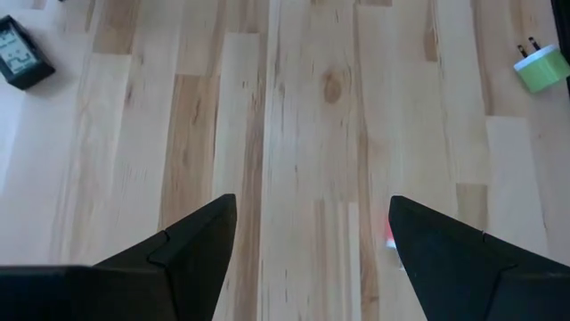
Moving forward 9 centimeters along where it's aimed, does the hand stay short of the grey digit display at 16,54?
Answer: Yes
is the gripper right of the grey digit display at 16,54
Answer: Yes
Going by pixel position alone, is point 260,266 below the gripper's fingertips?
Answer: Yes
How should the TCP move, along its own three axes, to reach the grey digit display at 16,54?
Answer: Left 25.7 centimeters; up 5.9 centimeters; forward 18.0 centimeters
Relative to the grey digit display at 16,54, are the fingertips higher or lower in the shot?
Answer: Lower
